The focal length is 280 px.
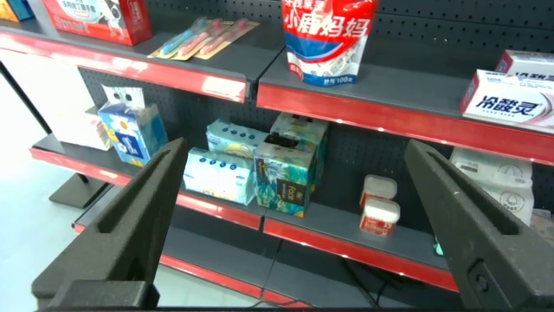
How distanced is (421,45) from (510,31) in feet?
0.528

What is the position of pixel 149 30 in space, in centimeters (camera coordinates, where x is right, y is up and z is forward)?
(-28.7, 29.7, 63.8)

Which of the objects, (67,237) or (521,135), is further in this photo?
(67,237)

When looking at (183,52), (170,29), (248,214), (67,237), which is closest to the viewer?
(183,52)

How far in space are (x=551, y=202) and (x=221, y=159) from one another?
35.18 inches

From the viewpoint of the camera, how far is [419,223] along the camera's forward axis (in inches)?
31.00

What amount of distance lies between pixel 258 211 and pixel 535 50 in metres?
0.727

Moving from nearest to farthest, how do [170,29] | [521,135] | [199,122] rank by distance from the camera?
1. [521,135]
2. [170,29]
3. [199,122]

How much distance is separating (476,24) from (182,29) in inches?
25.49

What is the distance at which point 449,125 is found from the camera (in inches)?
16.75

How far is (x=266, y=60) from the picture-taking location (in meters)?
0.552

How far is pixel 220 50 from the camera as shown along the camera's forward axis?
58.5cm

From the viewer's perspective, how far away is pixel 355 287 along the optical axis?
42.90 inches

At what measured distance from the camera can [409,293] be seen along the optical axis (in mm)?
1048

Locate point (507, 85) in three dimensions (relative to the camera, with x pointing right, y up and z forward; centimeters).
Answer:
(31.5, 10.4, 37.8)

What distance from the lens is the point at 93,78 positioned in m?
1.063

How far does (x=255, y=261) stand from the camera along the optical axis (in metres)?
1.204

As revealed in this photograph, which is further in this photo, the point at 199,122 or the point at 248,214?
the point at 199,122

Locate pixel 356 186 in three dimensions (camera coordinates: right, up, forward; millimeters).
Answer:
(249, -78, 871)

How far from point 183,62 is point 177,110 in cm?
49.8

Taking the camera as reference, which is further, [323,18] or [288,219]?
[288,219]

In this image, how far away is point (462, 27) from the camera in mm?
584

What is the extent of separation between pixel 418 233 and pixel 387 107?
47.2 centimetres
